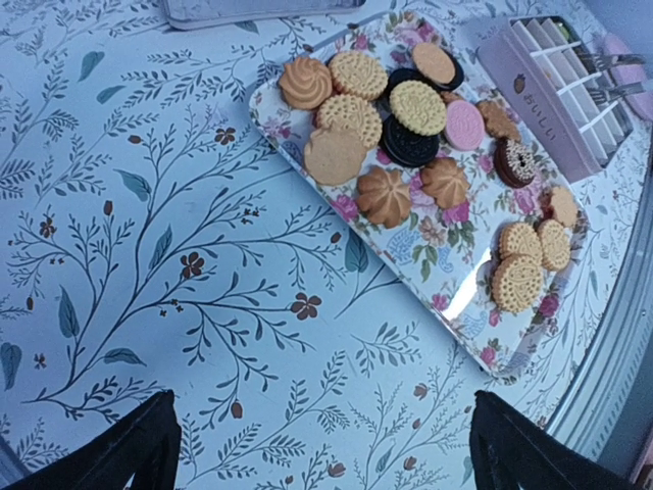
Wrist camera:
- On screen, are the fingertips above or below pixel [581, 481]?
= above
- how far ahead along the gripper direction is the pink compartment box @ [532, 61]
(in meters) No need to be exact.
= 0.25
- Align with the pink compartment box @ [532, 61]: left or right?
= right
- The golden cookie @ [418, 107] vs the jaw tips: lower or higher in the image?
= higher
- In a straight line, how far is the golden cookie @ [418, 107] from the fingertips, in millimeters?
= 222
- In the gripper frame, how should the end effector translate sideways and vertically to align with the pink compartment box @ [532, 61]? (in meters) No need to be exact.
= right by 0.20 / up by 0.13
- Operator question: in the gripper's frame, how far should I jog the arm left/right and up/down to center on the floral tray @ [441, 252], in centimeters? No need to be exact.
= right by 9 / down by 3
